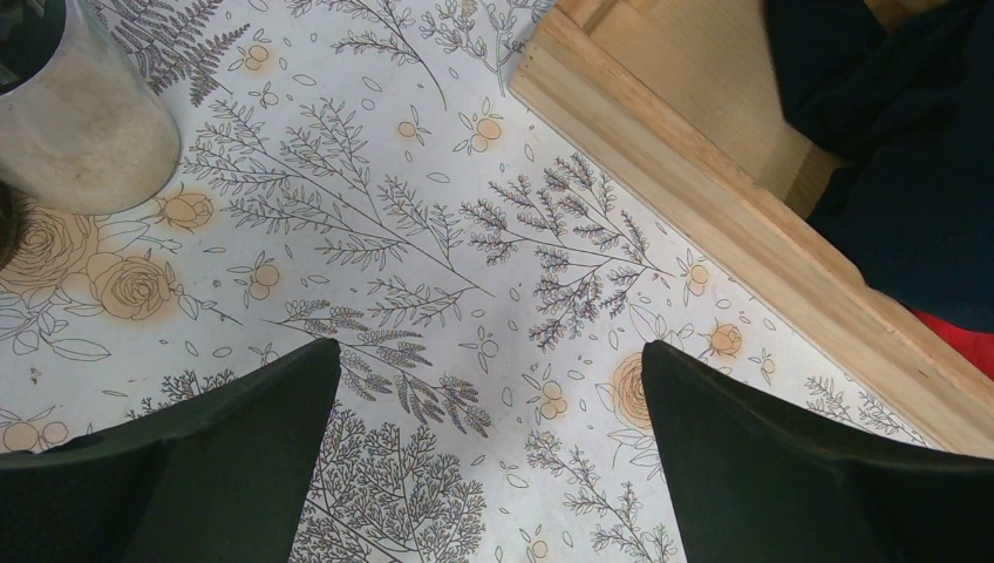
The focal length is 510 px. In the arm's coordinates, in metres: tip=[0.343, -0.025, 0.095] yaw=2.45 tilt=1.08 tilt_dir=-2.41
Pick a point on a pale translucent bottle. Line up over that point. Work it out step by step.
Pale translucent bottle: at (88, 126)
Going straight down, the gripper lands at: (443, 363)
Offset right in the picture ≈ -0.127 m
Offset up in the picture ≈ 0.074 m
Picture right, in the arm's axes = (cos(yaw), sin(yaw)) = (cos(2.45), sin(2.45)) = (-0.770, 0.638)
Picture up, in the arm's axes = (-sin(yaw), cos(yaw)) = (-0.638, -0.770)
Move = offset right × picture right + offset up × picture up = -0.127 × (-0.770, 0.638) + 0.074 × (-0.638, -0.770) = (0.051, -0.138) m
New position = tip + move = (0.343, -0.025) + (0.051, -0.138) = (0.394, -0.163) m
Distance to move = √(0.051² + (-0.138)²) = 0.147 m
Lined up before moving (within 0.02 m)? 0.147 ≥ 0.02, so no
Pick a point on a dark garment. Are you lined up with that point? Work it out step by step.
Dark garment: at (885, 94)
Going straight down, the gripper lands at: (443, 363)
Offset right in the picture ≈ 0.237 m
Offset up in the picture ≈ 0.148 m
Picture right, in the arm's axes = (cos(yaw), sin(yaw)) = (cos(2.45), sin(2.45)) = (-0.770, 0.638)
Picture up, in the arm's axes = (-sin(yaw), cos(yaw)) = (-0.638, -0.770)
Move = offset right × picture right + offset up × picture up = 0.237 × (-0.770, 0.638) + 0.148 × (-0.638, -0.770) = (-0.277, 0.037) m
New position = tip + move = (0.343, -0.025) + (-0.277, 0.037) = (0.066, 0.012) m
Distance to move = √((-0.277)² + 0.037²) = 0.279 m
Lined up (within 0.02 m)? 0.279 ≥ 0.02, so no
